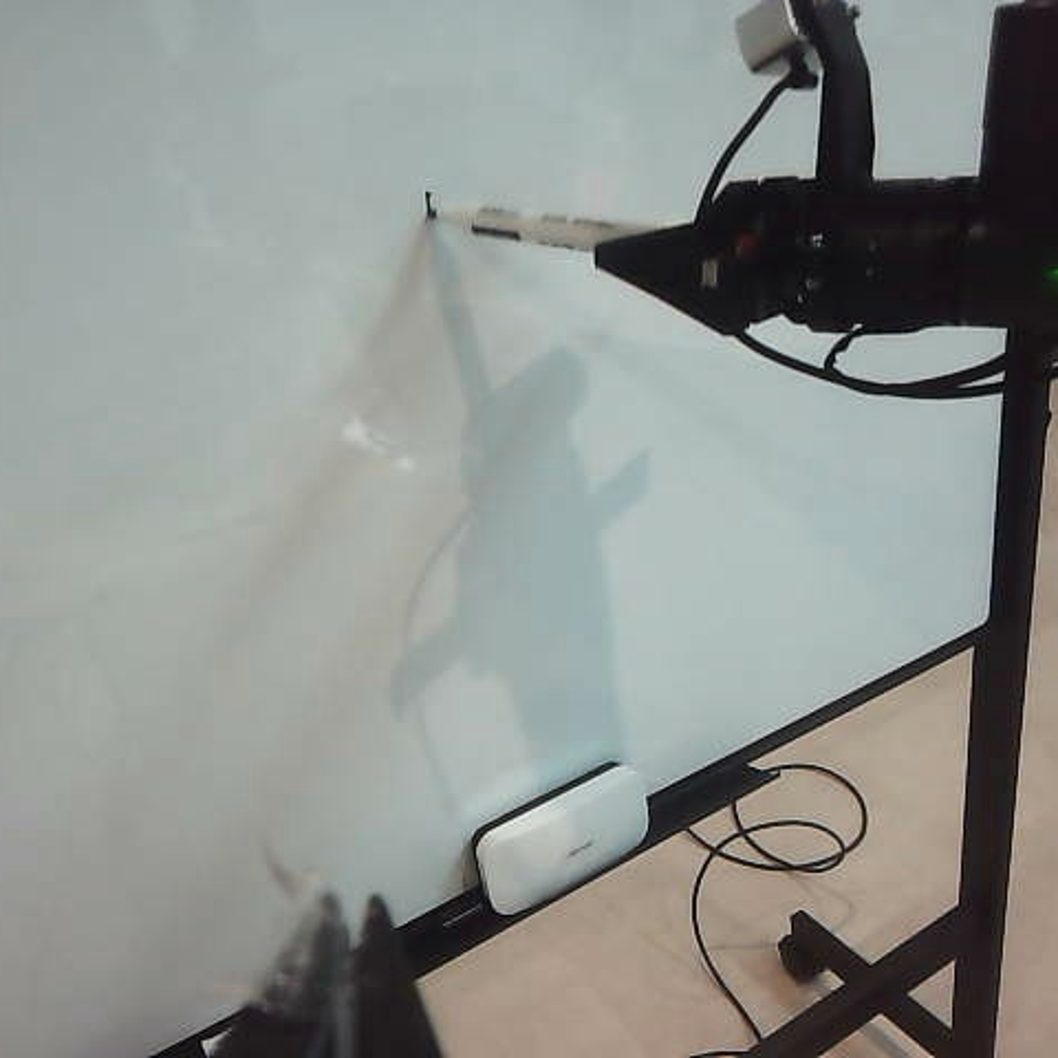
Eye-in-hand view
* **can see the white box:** true
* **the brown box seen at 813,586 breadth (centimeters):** can't see any brown box
